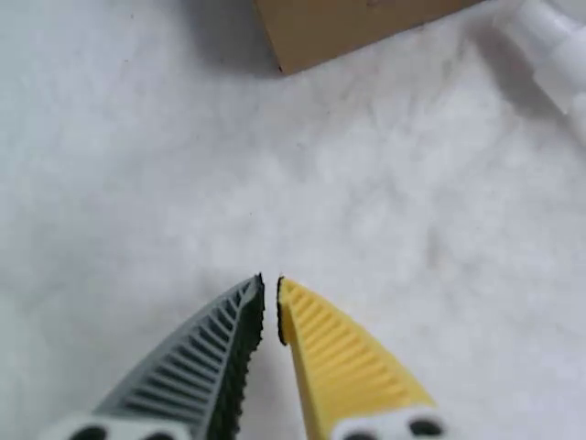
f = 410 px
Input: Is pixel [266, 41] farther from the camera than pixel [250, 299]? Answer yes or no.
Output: Yes.
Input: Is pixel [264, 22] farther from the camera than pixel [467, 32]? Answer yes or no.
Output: No.
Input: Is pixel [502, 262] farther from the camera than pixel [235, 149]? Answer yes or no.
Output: No.
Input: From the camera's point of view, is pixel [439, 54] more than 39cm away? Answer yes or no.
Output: No.
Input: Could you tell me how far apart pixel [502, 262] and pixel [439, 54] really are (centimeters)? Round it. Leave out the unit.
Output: 8
